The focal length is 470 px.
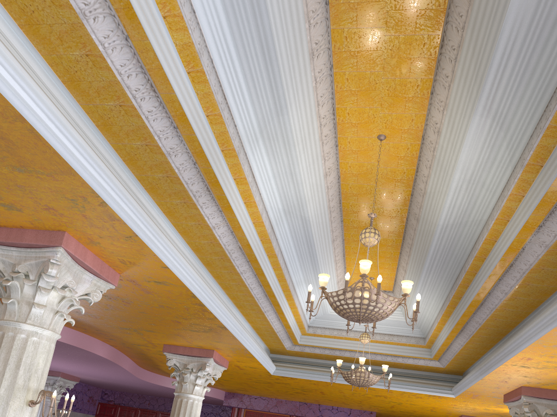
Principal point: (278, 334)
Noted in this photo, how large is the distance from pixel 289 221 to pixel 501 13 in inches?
131

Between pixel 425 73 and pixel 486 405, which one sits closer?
pixel 425 73

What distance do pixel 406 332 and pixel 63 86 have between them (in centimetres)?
778

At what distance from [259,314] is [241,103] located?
174 inches

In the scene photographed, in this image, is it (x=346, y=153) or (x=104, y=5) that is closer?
(x=104, y=5)

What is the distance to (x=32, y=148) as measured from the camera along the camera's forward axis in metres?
3.10

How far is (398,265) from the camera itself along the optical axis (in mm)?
7894

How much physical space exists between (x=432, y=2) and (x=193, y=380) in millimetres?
7137

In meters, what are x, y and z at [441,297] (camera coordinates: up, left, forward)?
(0.57, -2.61, 7.46)

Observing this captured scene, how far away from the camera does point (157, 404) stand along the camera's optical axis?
1837 centimetres

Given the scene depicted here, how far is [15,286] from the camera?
4506 mm

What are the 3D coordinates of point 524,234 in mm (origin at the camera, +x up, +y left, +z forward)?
(946, -2342, 4433)

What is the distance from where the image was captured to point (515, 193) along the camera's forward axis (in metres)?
4.17

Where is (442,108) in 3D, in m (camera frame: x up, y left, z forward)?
(2.04, -1.49, 4.22)

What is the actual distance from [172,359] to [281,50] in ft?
21.4

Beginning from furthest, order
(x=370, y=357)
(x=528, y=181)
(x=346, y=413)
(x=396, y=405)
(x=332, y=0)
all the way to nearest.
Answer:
1. (x=346, y=413)
2. (x=396, y=405)
3. (x=370, y=357)
4. (x=528, y=181)
5. (x=332, y=0)

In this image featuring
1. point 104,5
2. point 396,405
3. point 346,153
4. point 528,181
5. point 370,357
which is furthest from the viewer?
point 396,405

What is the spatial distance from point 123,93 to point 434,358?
794 cm

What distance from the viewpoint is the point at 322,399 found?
45.2 ft

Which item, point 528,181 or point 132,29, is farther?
point 528,181

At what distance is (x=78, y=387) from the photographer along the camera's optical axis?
57.0 feet

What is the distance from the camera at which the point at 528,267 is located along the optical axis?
4879 millimetres

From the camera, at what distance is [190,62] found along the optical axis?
329cm
